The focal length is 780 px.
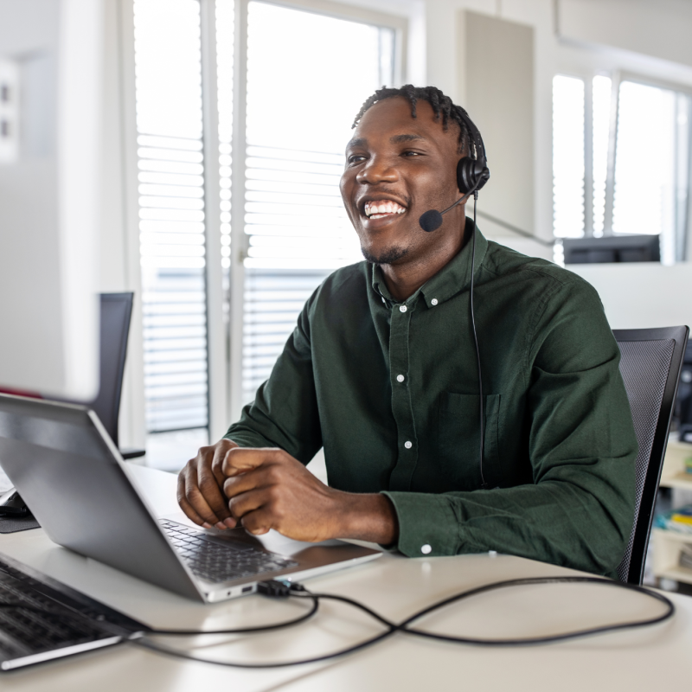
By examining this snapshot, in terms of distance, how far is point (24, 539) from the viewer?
98 cm

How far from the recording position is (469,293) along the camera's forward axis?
4.33ft

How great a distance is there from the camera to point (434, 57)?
153 inches

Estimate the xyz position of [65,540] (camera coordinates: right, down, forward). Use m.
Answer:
(-0.32, 0.22, 0.90)

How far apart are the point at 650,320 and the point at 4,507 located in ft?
7.98

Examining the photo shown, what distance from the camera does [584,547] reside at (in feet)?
3.20

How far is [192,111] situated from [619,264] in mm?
1858

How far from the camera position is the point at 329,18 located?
373 centimetres

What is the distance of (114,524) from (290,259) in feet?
9.77

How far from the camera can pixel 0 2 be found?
397 mm

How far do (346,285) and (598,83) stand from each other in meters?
4.05

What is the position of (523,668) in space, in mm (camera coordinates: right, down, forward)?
(140, 254, 616)

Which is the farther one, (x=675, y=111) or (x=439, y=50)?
(x=675, y=111)

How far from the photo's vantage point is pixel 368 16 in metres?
3.82

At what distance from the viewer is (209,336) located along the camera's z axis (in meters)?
3.40

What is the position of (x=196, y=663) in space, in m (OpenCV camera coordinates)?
(-0.12, 0.25, 0.62)

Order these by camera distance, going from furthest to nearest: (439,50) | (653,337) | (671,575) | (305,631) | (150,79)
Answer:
(439,50) → (150,79) → (671,575) → (653,337) → (305,631)

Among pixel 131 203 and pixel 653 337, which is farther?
pixel 131 203

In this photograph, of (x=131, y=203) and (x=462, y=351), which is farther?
(x=131, y=203)

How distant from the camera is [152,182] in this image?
321cm

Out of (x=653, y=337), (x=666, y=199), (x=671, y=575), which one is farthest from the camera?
(x=666, y=199)

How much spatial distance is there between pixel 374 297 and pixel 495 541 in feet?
2.06

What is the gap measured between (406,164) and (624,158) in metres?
4.27
